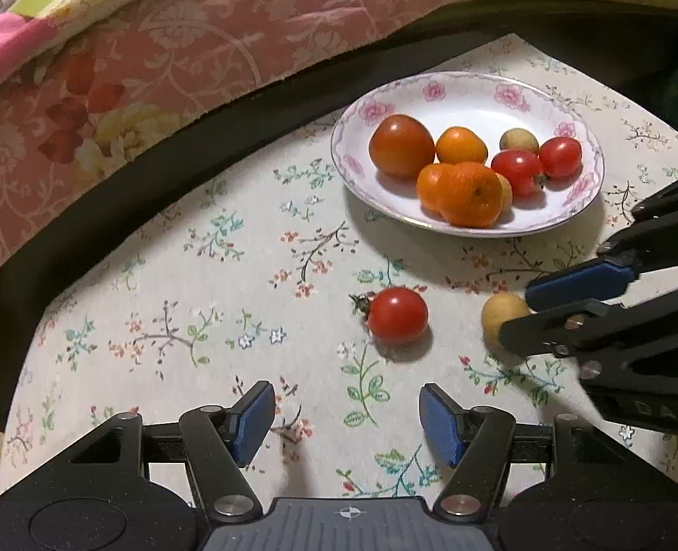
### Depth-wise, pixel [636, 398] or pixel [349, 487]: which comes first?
Pixel [636, 398].

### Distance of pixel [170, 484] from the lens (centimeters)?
15.9 cm.

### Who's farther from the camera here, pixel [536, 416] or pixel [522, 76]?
Pixel [522, 76].

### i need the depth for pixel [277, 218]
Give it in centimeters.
25.4 cm.

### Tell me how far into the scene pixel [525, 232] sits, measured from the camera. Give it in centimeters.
17.0 cm.

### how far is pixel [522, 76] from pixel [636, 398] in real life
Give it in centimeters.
34.7 cm.

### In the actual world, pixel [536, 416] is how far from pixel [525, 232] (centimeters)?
8.8 cm.

